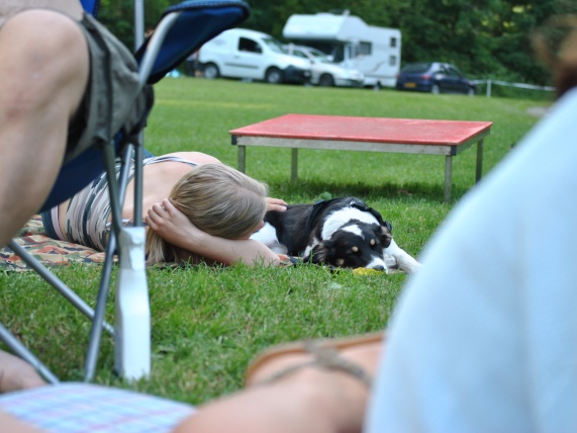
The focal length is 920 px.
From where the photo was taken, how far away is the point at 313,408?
3.82 feet

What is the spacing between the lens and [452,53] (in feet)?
134

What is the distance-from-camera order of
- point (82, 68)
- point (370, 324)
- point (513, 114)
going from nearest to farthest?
point (82, 68)
point (370, 324)
point (513, 114)

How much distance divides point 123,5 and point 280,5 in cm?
760

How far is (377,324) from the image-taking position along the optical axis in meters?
2.86

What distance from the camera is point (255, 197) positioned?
150 inches

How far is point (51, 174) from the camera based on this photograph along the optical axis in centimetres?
198

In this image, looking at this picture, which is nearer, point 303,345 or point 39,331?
point 303,345

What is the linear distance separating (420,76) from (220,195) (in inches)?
1172

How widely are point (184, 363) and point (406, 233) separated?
2549mm

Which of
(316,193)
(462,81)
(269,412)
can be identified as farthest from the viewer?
(462,81)

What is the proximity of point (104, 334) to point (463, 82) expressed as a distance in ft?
99.8

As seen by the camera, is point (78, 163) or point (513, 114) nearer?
point (78, 163)

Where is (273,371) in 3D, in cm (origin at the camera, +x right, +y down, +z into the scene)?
(-2, 22, 130)

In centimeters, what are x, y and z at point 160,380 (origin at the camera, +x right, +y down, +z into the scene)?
(-31, 40, 222)

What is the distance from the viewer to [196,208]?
148 inches

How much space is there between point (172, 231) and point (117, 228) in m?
1.42

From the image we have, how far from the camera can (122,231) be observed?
7.44 ft

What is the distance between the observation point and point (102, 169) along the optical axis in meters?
2.57

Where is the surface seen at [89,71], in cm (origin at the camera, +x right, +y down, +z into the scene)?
(-44, -32, 204)

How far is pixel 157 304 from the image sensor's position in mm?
2915

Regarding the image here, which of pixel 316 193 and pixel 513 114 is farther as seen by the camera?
pixel 513 114

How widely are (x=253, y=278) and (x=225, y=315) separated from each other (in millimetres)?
521
